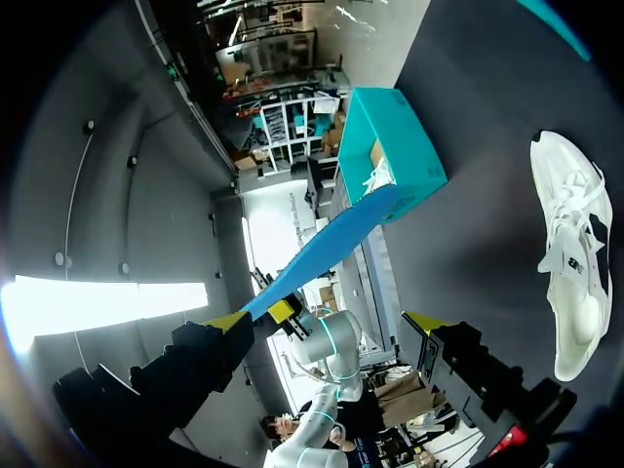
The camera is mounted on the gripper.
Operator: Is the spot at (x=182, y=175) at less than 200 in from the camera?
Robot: yep
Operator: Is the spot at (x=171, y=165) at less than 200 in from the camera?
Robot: yep
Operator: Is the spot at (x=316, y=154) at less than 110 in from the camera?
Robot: nope
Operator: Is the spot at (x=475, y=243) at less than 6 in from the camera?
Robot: nope
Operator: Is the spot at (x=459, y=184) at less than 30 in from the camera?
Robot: yep
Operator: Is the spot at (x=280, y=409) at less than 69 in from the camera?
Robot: nope
